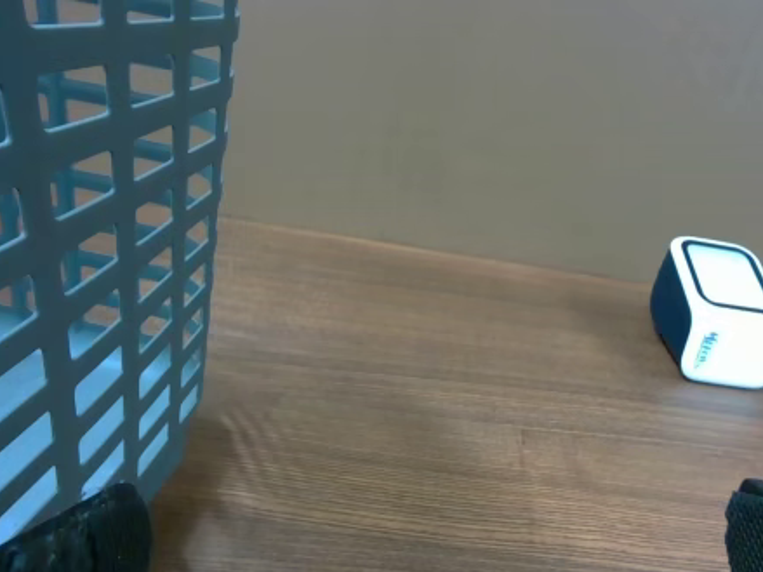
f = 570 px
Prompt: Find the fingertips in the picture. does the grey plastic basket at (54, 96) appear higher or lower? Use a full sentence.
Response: The grey plastic basket at (54, 96) is higher in the picture.

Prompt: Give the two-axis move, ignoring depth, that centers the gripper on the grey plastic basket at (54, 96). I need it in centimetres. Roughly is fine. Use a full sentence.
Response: Relative to where the gripper currently aims, the grey plastic basket at (54, 96) lies 19 centimetres left and 5 centimetres up.

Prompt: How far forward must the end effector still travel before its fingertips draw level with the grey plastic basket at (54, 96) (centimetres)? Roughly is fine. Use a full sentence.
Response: Moving straight along its axis, the tool tip reaches the level of the grey plastic basket at (54, 96) after 23 centimetres.

